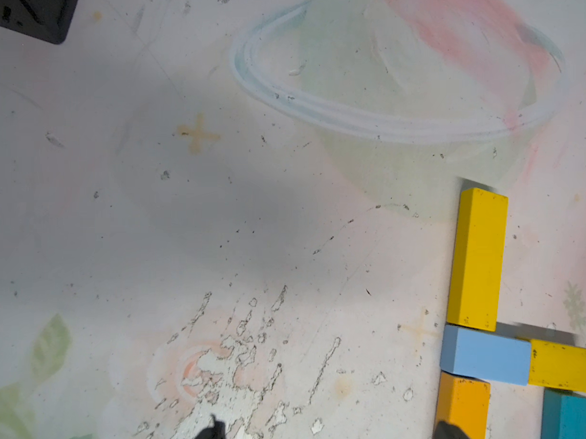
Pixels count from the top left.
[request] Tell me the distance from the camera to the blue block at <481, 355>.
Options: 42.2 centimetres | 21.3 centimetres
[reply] 21.3 centimetres
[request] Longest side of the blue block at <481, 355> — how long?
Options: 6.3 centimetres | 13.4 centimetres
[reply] 6.3 centimetres
